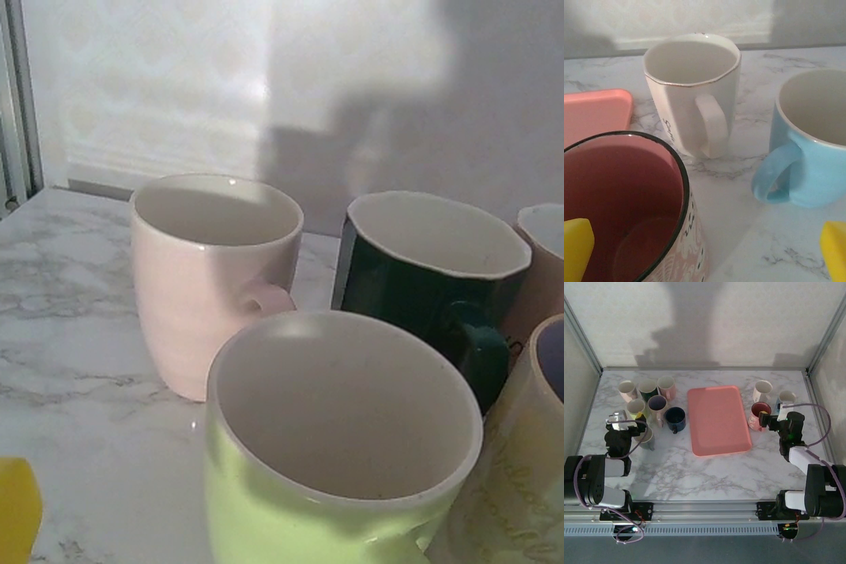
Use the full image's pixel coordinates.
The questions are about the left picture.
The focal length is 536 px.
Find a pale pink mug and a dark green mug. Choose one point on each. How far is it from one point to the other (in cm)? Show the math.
Pale pink mug: at (215, 280), depth ≈ 22.7 cm
Dark green mug: at (427, 286), depth ≈ 21.5 cm
Difference across the image ≈ 8.7 cm
Depth difference = 22.7 - 21.5 = 1.2 cm
Total distance = √(difference across the image² + depth difference²) = √(8.7² + 1.2²) = 8.8 cm
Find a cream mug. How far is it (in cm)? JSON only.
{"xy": [522, 504], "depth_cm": 16.6}
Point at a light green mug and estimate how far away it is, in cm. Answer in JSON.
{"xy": [332, 477], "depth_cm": 22.4}
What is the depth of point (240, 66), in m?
0.44
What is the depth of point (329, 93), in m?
0.44
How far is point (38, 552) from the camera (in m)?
0.21
